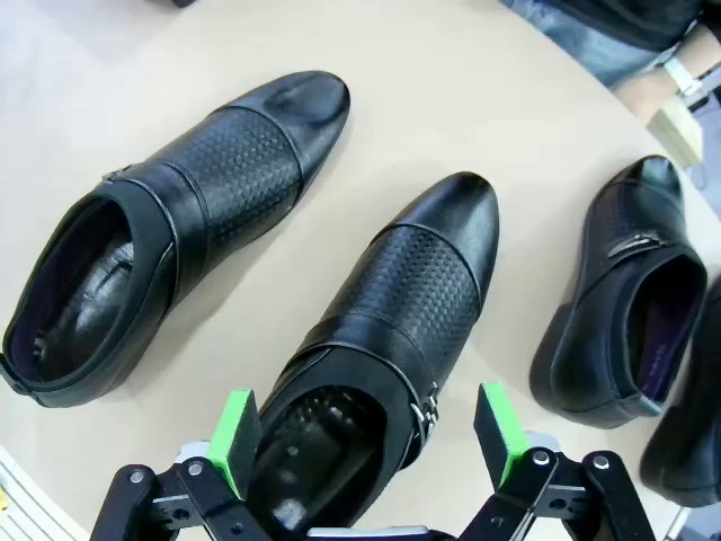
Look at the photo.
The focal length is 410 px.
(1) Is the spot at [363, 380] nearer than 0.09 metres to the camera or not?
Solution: no
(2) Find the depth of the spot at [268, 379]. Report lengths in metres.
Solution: 0.252 metres
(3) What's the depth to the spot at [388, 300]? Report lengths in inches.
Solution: 8.1 inches
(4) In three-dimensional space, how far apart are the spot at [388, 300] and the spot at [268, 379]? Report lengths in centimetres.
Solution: 10.1 centimetres
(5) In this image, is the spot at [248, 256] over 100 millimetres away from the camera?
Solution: yes
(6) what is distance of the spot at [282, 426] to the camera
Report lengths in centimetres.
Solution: 16.8 centimetres
